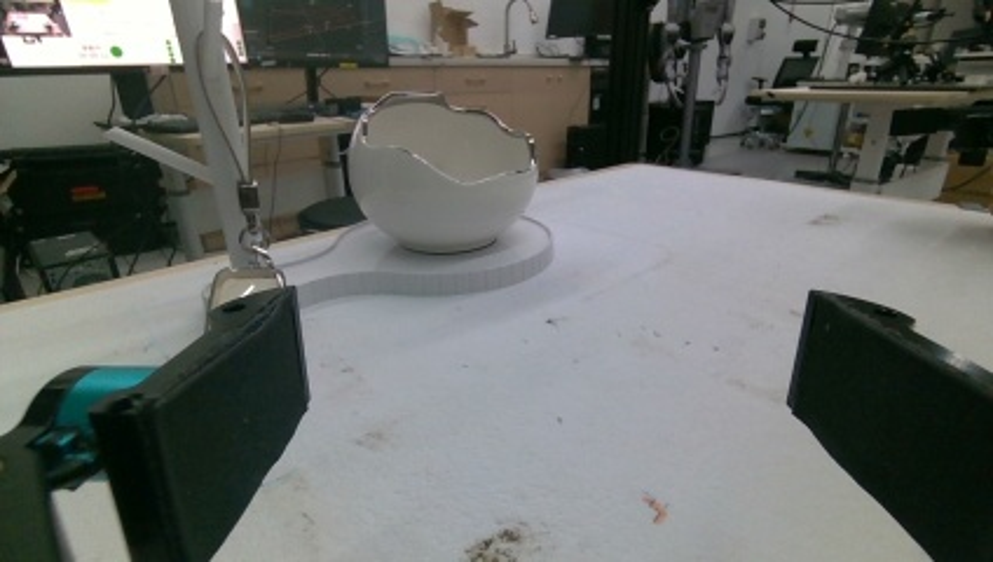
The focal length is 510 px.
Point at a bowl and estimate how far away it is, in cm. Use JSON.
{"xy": [408, 190], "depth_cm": 32.2}
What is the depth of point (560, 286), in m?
0.34
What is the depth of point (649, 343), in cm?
27.1
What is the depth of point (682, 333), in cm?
28.0
